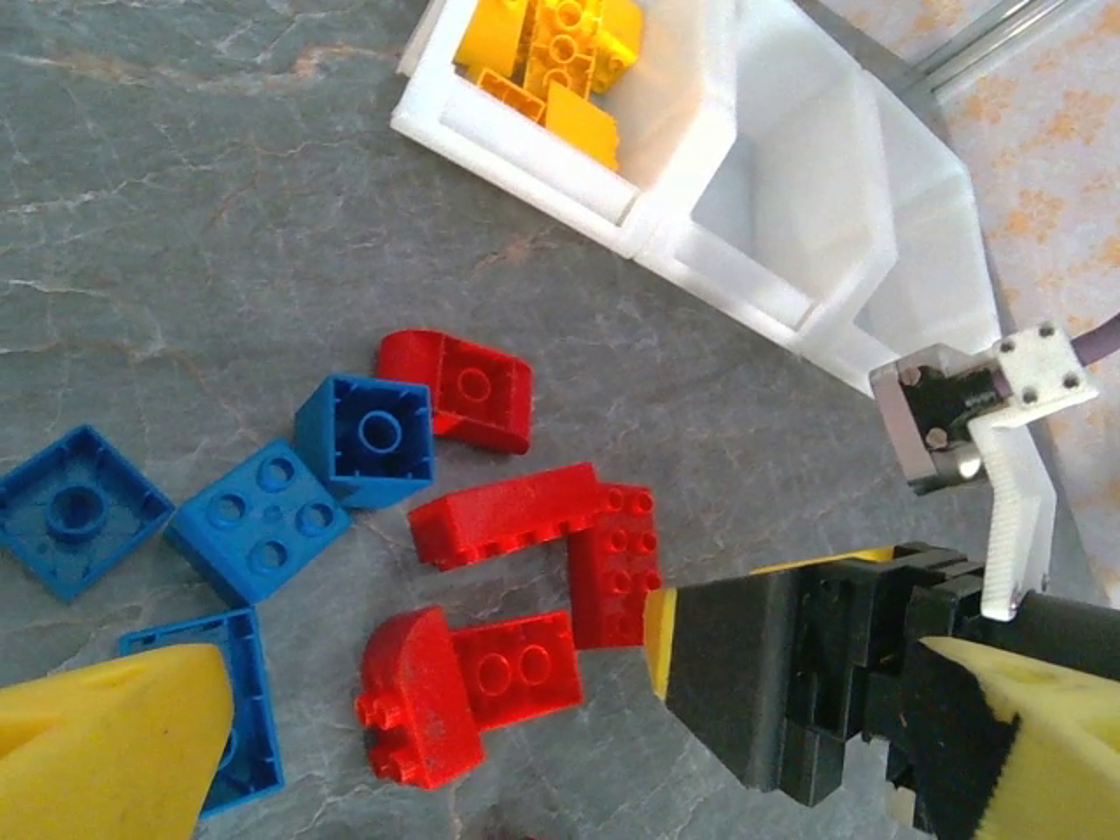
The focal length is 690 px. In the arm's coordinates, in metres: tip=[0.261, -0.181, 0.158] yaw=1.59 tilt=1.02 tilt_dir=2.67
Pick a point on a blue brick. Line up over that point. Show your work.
Blue brick: pixel (363, 429)
Where the gripper would land: (269, 694)
Offset right in the image ~ 0.006 m
Offset up in the image ~ 0.075 m
Image right, in the arm's axes = (cos(yaw), sin(yaw)) = (cos(1.59), sin(1.59)) = (-0.019, 1.000)
Image up, in the arm's axes = (-sin(yaw), cos(yaw)) = (-1.000, -0.019)
Move = offset right * image right + offset up * image up = 0.006 * (-0.019, 1.000) + 0.075 * (-1.000, -0.019) = (-0.075, 0.005) m
Target = tip + move = (0.261, -0.181) + (-0.075, 0.005) = (0.186, -0.176) m
Distance to move = sqrt((-0.075)**2 + 0.005**2) = 0.075 m
Lined up already (within 0.02 m)? 0.075 >= 0.02, so no
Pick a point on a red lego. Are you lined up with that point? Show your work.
Red lego: pixel (480, 385)
Where the gripper would land: (269, 694)
Offset right in the image ~ 0.053 m
Offset up in the image ~ 0.108 m
Image right, in the arm's axes = (cos(yaw), sin(yaw)) = (cos(1.59), sin(1.59)) = (-0.019, 1.000)
Image up, in the arm's axes = (-sin(yaw), cos(yaw)) = (-1.000, -0.019)
Move = offset right * image right + offset up * image up = 0.053 * (-0.019, 1.000) + 0.108 * (-1.000, -0.019) = (-0.109, 0.051) m
Target = tip + move = (0.261, -0.181) + (-0.109, 0.051) = (0.152, -0.130) m
Distance to move = sqrt((-0.109)**2 + 0.051**2) = 0.120 m
Lined up (within 0.02 m)? 0.120 >= 0.02, so no
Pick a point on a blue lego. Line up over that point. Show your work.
Blue lego: pixel (79, 508)
Where the gripper would land: (269, 694)
Offset right in the image ~ -0.059 m
Offset up in the image ~ 0.044 m
Image right, in the arm's axes = (cos(yaw), sin(yaw)) = (cos(1.59), sin(1.59)) = (-0.019, 1.000)
Image up, in the arm's axes = (-sin(yaw), cos(yaw)) = (-1.000, -0.019)
Move = offset right * image right + offset up * image up = -0.059 * (-0.019, 1.000) + 0.044 * (-1.000, -0.019) = (-0.043, -0.060) m
Target = tip + move = (0.261, -0.181) + (-0.043, -0.060) = (0.218, -0.241) m
Distance to move = sqrt((-0.043)**2 + (-0.060)**2) = 0.074 m
Lined up already (within 0.02 m)? 0.074 >= 0.02, so no
